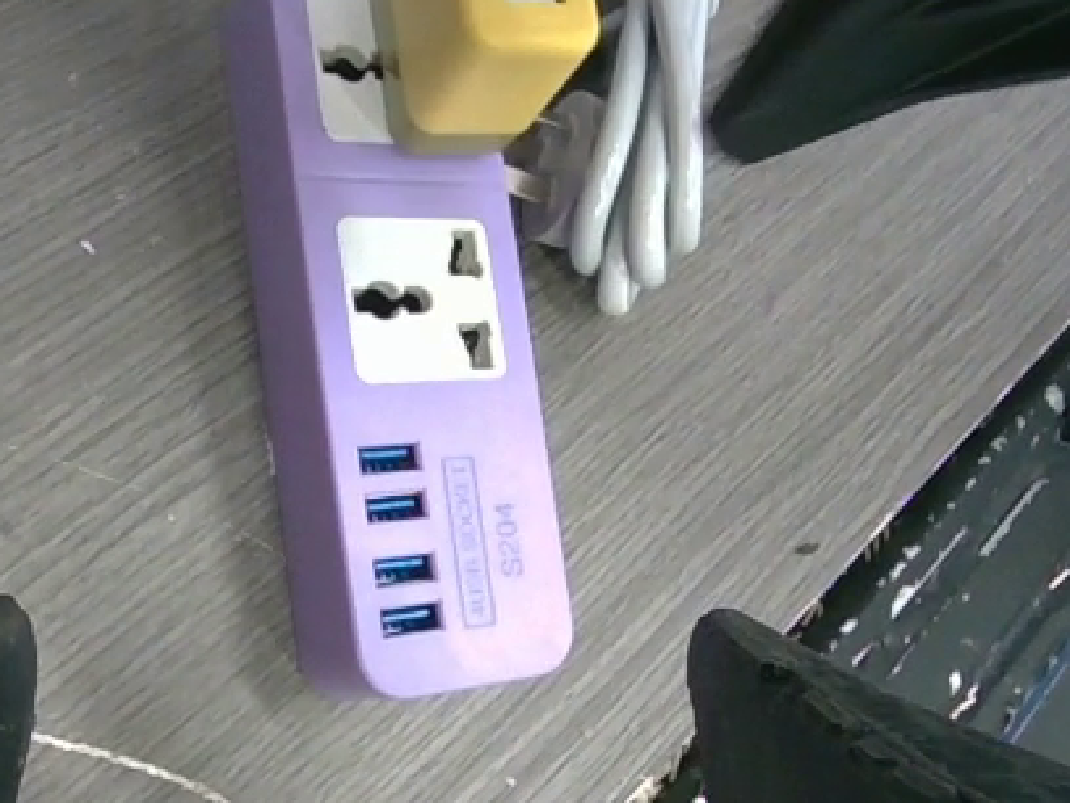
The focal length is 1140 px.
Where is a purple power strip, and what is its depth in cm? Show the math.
Pixel: (381, 234)
Opposite edges: (258, 322), (520, 288)
Span in pixels = √((520 - 258)² + (322 - 288)²) = 264 px
Actual span ≈ 5.5 cm
Depth = focal length × actual span / span in pixels = 1140 × 5.5 / 264 = 23.8 cm
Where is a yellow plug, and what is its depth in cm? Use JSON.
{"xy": [489, 11], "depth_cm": 19.0}
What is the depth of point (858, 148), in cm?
33.0
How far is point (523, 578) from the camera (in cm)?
22.7
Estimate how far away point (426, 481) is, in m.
0.222
